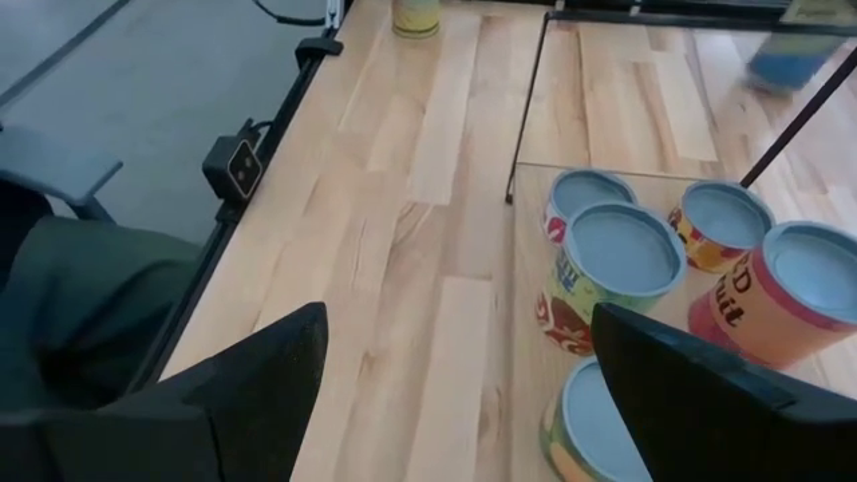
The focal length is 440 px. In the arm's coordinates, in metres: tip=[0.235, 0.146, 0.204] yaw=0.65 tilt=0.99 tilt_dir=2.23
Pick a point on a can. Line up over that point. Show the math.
Can: pixel (774, 312)
Spot straight below the gripper: (446, 468)
Gap right in the picture ≈ 0.173 m
Gap up in the picture ≈ 0.058 m
Picture right, in the arm's axes = (cos(yaw), sin(yaw)) = (cos(0.65), sin(0.65)) = (0.796, 0.605)
Picture up, in the arm's axes = (-sin(yaw), cos(yaw)) = (-0.605, 0.796)
Move = gap right * picture right + gap up * picture up = 0.173 * (0.796, 0.605) + 0.058 * (-0.605, 0.796) = (0.103, 0.151) m
New position = tip + move = (0.235, 0.146) + (0.103, 0.151) = (0.338, 0.297) m
Distance to move = sqrt(0.103^2 + 0.151^2) = 0.183 m
Lined up already (within 0.02 m)? 0.183 >= 0.02, so no
